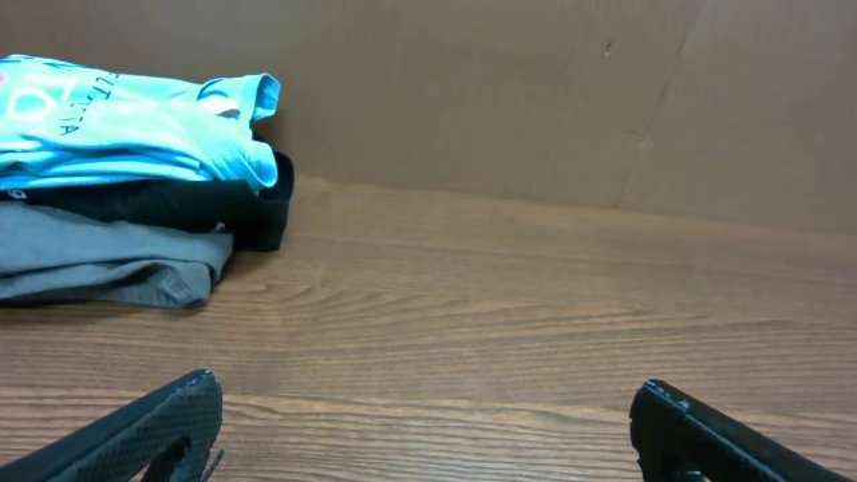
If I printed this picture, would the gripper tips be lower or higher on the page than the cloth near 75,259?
Lower.
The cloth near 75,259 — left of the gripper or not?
Yes.
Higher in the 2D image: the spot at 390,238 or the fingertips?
The spot at 390,238.
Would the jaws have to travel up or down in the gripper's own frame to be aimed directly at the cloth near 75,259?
Down.
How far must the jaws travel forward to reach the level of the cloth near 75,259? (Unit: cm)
20.0 cm.
